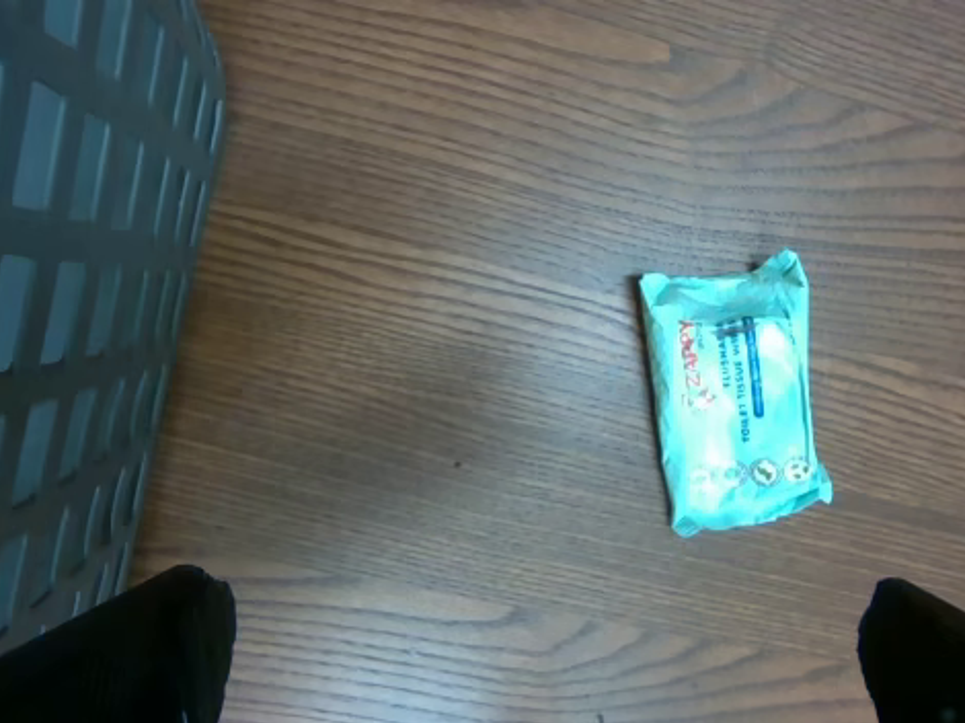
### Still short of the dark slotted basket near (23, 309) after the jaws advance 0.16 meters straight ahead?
Nope

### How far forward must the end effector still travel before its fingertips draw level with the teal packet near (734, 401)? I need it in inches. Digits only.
7.9

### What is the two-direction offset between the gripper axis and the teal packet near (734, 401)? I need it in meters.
right by 0.089, down by 0.076

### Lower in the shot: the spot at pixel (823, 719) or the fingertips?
The spot at pixel (823, 719)

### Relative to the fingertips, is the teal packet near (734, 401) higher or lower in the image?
Higher

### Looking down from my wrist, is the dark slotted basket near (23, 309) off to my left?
Yep

